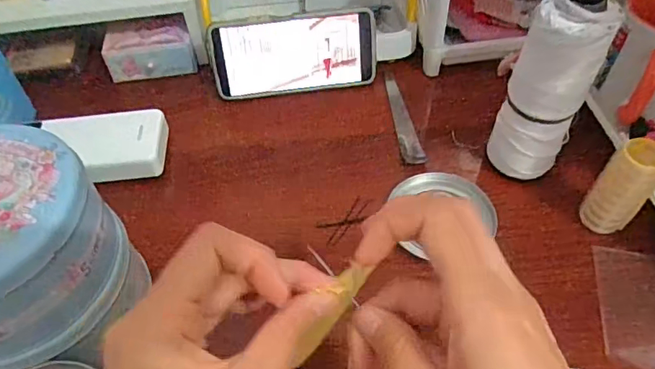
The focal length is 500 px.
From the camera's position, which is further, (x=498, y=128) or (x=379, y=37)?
(x=379, y=37)

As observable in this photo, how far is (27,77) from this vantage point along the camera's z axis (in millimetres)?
538

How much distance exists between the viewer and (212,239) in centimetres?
18.8

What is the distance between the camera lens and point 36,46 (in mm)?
529

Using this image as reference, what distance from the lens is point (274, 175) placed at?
1.684ft

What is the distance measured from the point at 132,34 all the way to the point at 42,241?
13.12 inches

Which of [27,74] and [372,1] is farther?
[372,1]

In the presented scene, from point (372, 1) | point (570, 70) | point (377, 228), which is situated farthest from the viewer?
point (372, 1)

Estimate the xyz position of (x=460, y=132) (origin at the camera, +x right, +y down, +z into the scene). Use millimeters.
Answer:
(129, -50, 488)

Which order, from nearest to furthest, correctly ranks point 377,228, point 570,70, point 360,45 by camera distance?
point 377,228 → point 570,70 → point 360,45

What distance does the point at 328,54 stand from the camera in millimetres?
512

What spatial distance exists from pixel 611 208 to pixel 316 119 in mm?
287

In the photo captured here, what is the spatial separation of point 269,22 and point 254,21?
0.01 meters

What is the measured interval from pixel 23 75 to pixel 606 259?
59.6cm

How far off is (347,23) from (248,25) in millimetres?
98

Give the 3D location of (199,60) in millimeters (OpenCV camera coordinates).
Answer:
(-141, -138, 548)

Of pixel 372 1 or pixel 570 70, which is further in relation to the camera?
pixel 372 1

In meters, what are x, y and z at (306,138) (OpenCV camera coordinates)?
(-0.022, -0.049, 0.530)

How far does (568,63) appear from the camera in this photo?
1.148 ft

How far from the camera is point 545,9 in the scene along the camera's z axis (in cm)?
34.4

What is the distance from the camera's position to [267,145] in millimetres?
521

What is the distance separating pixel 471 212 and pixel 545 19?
20.4 cm

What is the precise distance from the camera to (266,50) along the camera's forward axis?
503mm
